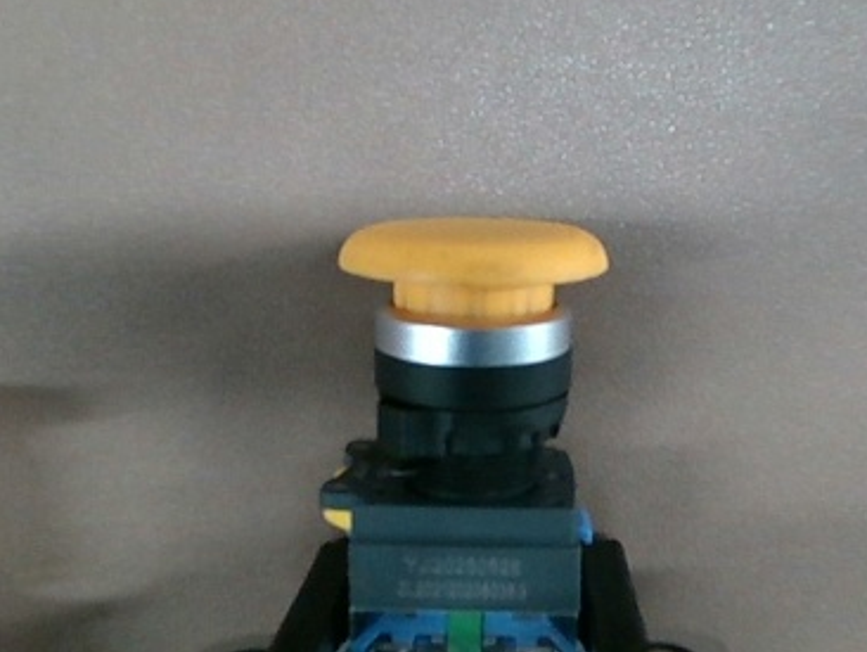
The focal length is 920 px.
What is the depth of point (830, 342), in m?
0.16
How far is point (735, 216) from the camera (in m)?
0.15
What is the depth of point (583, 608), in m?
0.14
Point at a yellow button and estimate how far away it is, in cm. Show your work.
Pixel: (460, 271)
Edges: (354, 272), (600, 272)
Span in pixels = 600 - 354 = 246 px
Actual span: about 3.8 cm
Depth = focal length * actual span / span in pixels = 920 * 3.8 / 246 = 14.2 cm
